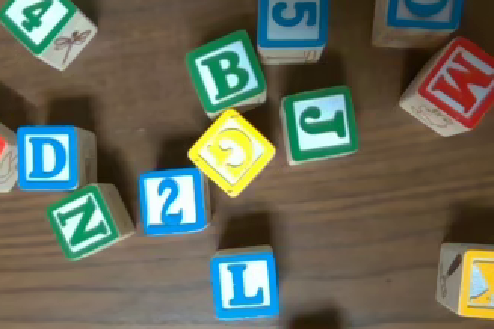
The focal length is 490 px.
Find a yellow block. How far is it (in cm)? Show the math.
Position in the image: (231, 151)
Edges: (207, 129), (255, 175)
Size in the image = √((255 - 207)² + (175 - 129)²) = 66 px
Real size ≈ 3.0 cm
Distance = focal length × real size / size in the image = 490 × 3.0 / 66 = 22.3 cm
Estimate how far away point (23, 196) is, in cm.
26.9
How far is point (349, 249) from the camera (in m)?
0.251
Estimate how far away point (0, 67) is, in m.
0.264
